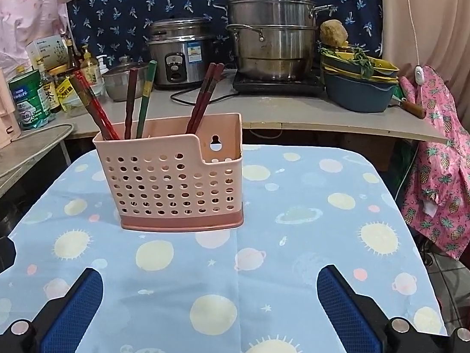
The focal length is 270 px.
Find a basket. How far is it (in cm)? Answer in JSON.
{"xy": [172, 180], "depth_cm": 32.7}
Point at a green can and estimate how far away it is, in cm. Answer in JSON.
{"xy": [29, 97], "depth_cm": 71.1}
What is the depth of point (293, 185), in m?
0.438
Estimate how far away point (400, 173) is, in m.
0.717
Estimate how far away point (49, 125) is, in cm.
78.8
